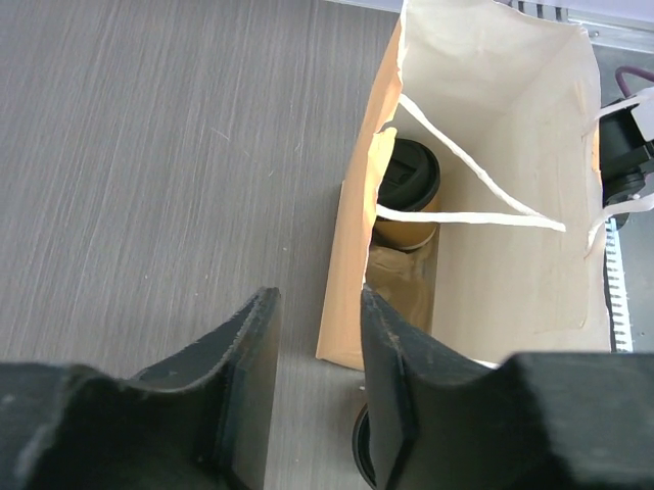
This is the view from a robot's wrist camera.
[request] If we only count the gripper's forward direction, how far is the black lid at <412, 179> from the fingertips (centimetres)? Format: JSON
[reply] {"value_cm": 18.5}
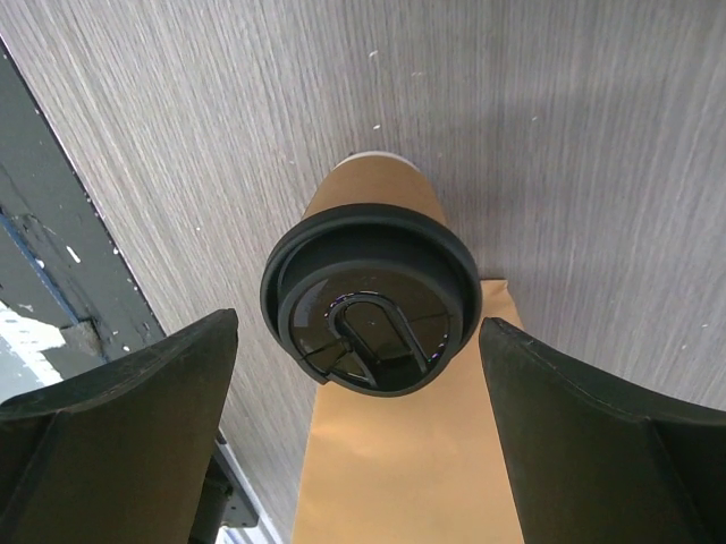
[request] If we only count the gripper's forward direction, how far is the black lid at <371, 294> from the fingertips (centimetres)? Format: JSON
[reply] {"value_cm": 1.5}
